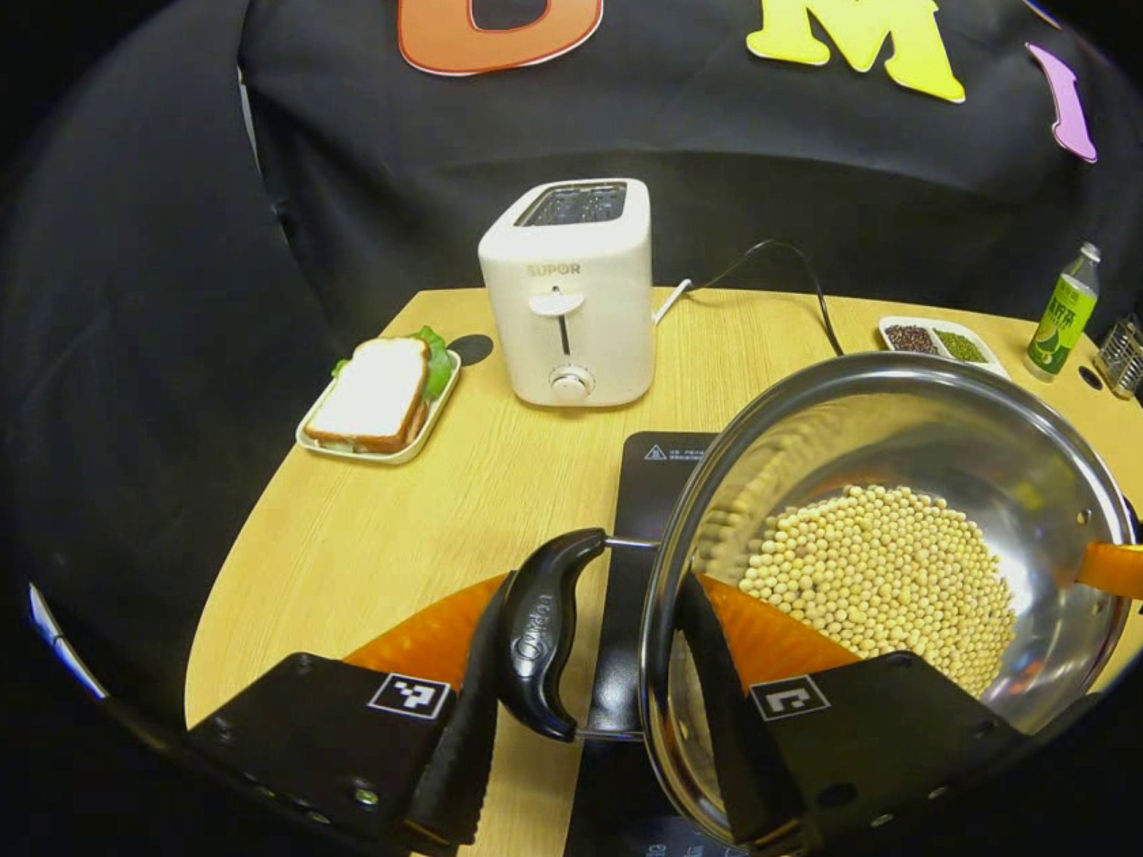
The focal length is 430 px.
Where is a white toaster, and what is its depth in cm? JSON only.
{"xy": [566, 250], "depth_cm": 25.9}
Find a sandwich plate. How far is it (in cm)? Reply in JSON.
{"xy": [403, 455], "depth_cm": 29.7}
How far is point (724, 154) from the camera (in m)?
0.429
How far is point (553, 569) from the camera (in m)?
0.127
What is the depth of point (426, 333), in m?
0.380
